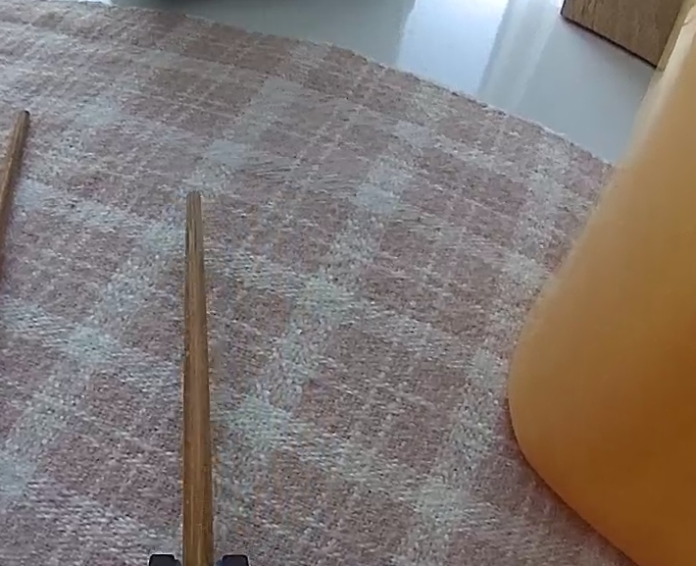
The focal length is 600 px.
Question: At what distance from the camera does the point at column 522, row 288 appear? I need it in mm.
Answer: ~173 millimeters.

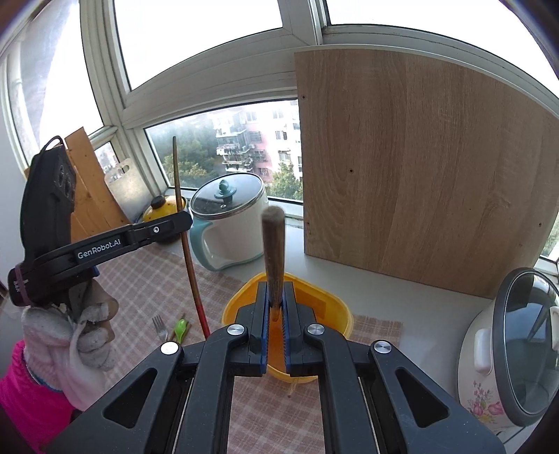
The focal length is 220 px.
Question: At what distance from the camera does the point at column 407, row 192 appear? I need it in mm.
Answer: ~295 millimeters.

